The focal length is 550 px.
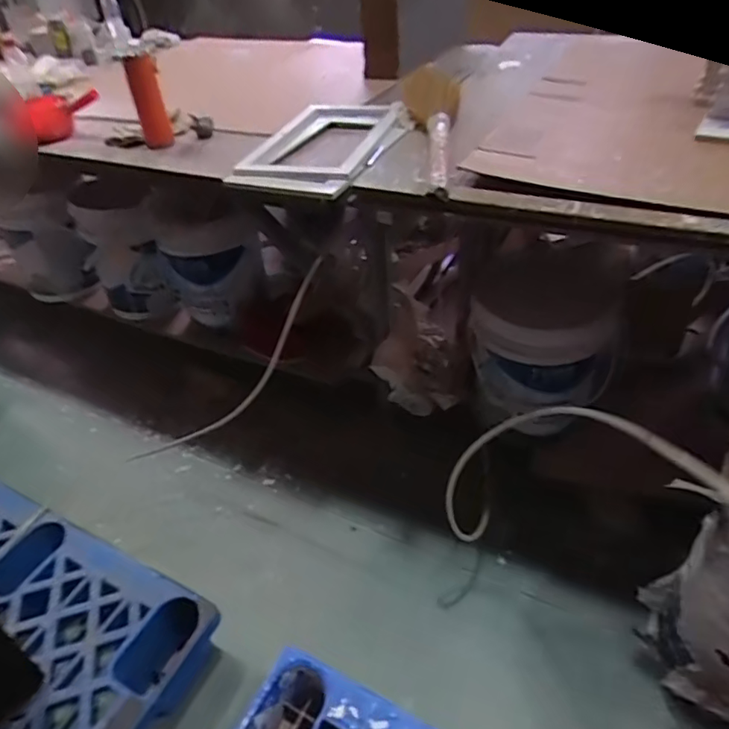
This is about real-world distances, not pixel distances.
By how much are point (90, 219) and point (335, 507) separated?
106.0cm

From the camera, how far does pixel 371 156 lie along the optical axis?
1.13m

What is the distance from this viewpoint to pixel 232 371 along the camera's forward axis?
1726 mm

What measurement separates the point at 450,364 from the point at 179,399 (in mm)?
985

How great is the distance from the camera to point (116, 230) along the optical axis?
1.56m

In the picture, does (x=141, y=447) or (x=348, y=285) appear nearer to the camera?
(x=348, y=285)

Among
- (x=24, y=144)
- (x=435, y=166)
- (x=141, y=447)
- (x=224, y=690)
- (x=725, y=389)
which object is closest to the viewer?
(x=435, y=166)

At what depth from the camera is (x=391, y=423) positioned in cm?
159.4

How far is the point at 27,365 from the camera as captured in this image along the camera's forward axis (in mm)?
2299

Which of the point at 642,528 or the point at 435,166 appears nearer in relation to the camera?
the point at 435,166

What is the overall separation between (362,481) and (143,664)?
0.78m

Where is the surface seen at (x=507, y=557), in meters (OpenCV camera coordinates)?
(0.335, 0.454, 1.287)

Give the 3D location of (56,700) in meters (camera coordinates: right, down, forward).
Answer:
(-0.576, 0.628, 1.026)

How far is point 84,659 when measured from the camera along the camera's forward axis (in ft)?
3.52

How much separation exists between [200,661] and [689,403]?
4.076 feet

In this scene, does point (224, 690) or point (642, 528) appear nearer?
point (224, 690)

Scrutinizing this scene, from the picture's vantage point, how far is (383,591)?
4.192ft

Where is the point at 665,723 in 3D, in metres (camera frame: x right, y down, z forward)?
(0.563, 0.672, 1.028)

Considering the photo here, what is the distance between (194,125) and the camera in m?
1.33

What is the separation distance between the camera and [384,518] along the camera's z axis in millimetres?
1421

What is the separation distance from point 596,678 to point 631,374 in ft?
2.12

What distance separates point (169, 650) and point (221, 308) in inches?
35.19

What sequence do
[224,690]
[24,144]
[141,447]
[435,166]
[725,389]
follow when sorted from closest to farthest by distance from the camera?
[435,166] → [224,690] → [725,389] → [24,144] → [141,447]
